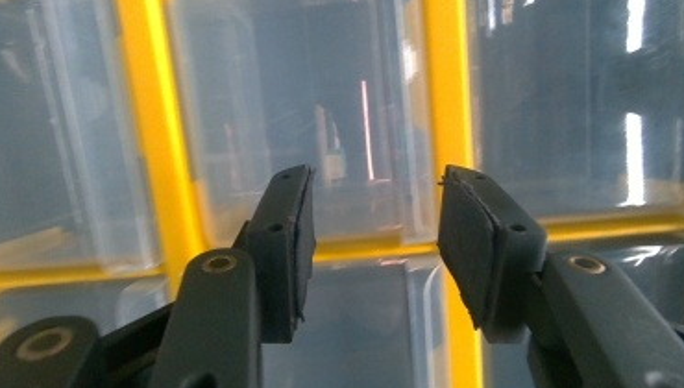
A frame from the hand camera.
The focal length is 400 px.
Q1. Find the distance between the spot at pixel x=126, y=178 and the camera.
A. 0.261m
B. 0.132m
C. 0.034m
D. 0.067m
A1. B

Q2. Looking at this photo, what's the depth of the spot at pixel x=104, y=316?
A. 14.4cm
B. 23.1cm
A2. A

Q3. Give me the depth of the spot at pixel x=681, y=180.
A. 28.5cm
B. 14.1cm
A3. B

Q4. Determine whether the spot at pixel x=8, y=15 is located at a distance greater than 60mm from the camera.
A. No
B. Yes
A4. B

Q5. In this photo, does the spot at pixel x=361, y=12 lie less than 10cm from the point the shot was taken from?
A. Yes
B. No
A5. B

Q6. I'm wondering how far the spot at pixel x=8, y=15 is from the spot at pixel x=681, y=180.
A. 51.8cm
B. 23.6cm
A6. B

